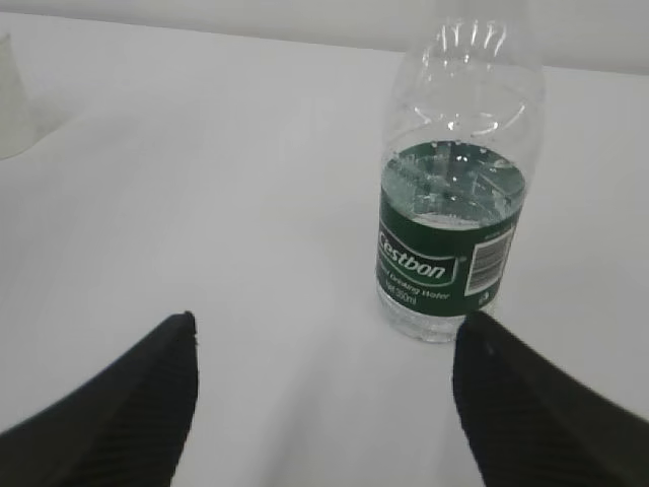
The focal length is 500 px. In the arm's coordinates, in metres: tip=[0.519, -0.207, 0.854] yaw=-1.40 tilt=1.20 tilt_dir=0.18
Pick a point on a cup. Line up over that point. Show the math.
Cup: pixel (13, 102)
Going straight down, the gripper lands at: (325, 476)
Error right in the picture ~ -0.229 m
Error up in the picture ~ 0.270 m
Picture right, in the arm's axes = (cos(yaw), sin(yaw)) = (cos(-1.40), sin(-1.40)) = (0.170, -0.985)
Picture up, in the arm's axes = (-sin(yaw), cos(yaw)) = (0.985, 0.170)
Move = error right * picture right + error up * picture up = -0.229 * (0.170, -0.985) + 0.270 * (0.985, 0.170) = (0.227, 0.271) m
New position = tip + move = (0.519, -0.207) + (0.227, 0.271) = (0.746, 0.064) m
Distance to move = sqrt(0.227**2 + 0.271**2) = 0.354 m
Lined up before moving (within 0.02 m)? 0.354 >= 0.02, so no
